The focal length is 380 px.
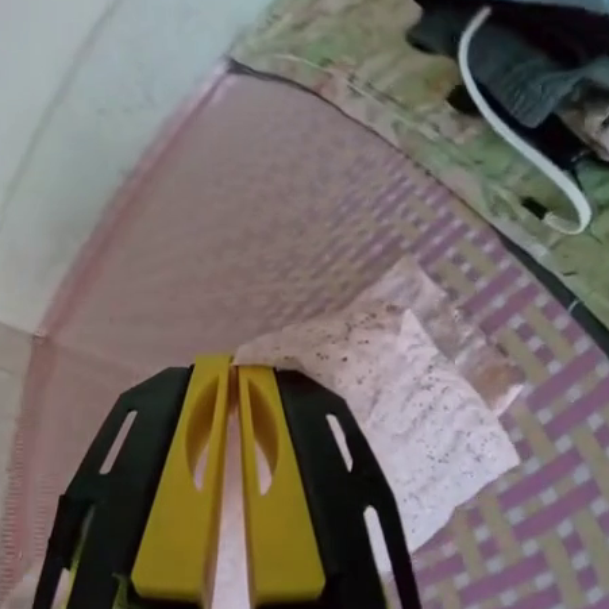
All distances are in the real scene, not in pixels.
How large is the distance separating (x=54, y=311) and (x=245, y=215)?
1.569 metres

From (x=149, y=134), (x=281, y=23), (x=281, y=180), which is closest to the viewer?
(x=281, y=180)

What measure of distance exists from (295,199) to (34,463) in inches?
57.27

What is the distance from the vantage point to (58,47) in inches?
40.76

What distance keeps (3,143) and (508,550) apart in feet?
6.074

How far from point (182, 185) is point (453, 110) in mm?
864

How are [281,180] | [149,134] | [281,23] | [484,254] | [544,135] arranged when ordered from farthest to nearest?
[149,134] > [281,23] > [281,180] > [484,254] > [544,135]

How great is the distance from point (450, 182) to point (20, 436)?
1999 mm

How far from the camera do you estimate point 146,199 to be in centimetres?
130.8

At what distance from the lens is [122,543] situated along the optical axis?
0.177 feet

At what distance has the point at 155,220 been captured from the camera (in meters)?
1.127

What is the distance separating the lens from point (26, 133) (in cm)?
118.7

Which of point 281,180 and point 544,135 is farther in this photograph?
point 281,180

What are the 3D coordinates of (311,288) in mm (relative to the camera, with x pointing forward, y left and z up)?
(507, -9, 22)

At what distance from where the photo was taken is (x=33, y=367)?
1656mm

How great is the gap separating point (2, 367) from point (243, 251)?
1789 mm

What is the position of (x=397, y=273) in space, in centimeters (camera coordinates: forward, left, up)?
(42.2, -10.3, 3.5)

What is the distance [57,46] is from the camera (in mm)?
1028

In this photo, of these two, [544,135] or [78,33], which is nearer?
[544,135]

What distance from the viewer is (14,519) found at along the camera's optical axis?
1139 millimetres

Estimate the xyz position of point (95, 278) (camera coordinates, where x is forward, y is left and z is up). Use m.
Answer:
(1.412, 0.846, 0.127)

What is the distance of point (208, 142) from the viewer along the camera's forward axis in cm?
107.7
